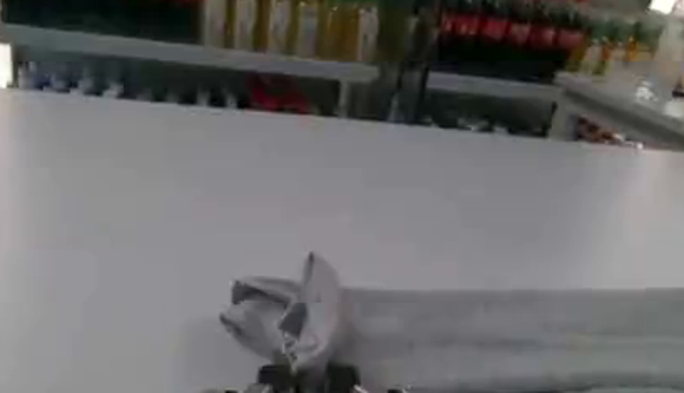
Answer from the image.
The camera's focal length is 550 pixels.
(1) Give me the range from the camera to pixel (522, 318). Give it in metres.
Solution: 0.297
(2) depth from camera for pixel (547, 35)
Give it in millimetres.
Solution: 1490
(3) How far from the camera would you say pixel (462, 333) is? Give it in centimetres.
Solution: 27.3
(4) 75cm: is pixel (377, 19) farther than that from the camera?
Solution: yes
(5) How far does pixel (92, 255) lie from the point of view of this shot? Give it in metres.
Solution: 0.278
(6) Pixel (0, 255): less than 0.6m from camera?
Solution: yes
